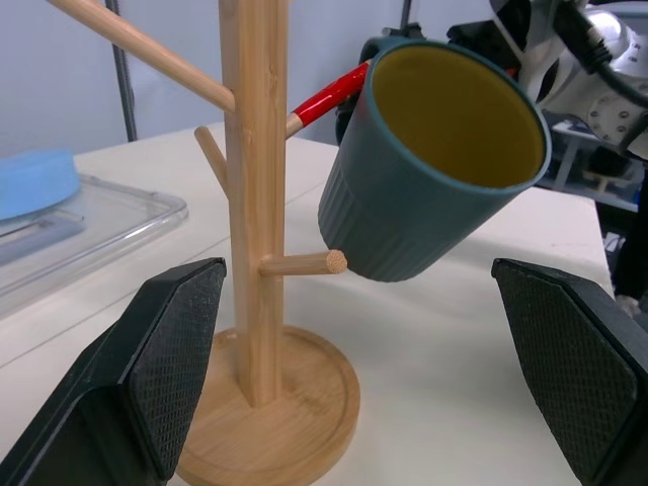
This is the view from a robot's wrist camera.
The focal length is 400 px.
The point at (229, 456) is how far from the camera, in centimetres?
21.2 centimetres
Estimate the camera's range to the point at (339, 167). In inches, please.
7.5 inches
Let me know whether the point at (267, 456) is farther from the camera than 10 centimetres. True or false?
true
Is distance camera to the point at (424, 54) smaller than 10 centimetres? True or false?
false
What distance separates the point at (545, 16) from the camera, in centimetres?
21.8 centimetres
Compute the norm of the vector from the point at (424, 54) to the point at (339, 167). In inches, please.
2.5 inches
